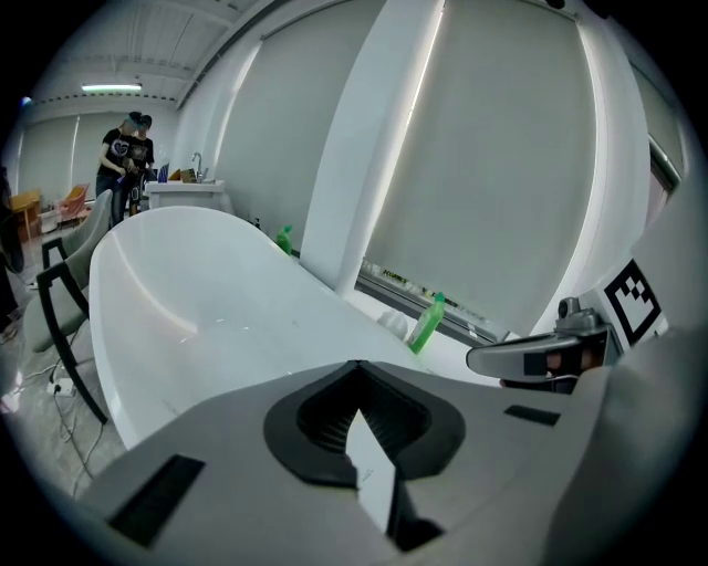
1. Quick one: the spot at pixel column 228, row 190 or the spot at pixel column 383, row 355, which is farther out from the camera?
The spot at pixel column 228, row 190, I'd say.
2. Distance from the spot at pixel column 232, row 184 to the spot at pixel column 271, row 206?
Best guess: 540mm.
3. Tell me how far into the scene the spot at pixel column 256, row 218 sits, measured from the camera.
Somewhere near 964mm.
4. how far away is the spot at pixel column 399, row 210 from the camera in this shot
I'd estimate 593mm.
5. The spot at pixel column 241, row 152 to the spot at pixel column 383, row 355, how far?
About 1551mm, straight-line.
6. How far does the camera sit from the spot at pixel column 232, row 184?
About 1005mm.
